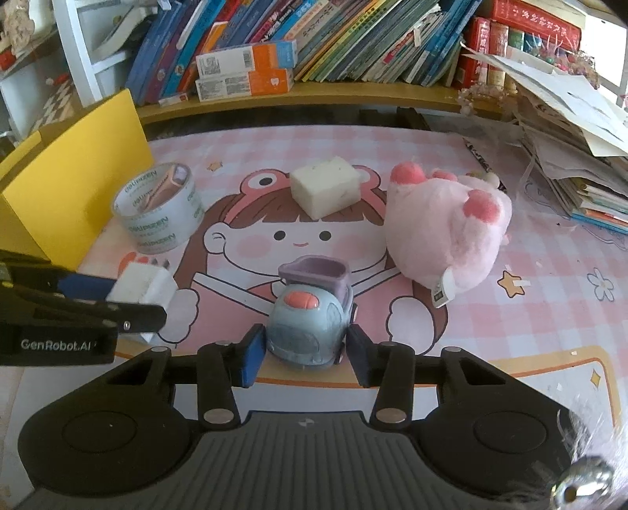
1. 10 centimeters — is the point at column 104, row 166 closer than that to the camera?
no
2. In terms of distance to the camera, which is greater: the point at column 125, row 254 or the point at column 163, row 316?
the point at column 125, row 254
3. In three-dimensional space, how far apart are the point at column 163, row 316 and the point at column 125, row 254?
approximately 11.2 centimeters
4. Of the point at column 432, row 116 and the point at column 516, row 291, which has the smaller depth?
the point at column 516, row 291
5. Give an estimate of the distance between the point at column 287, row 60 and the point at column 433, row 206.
approximately 32.2 centimeters
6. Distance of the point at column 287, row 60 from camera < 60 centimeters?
yes
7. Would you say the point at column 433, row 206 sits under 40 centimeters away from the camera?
yes
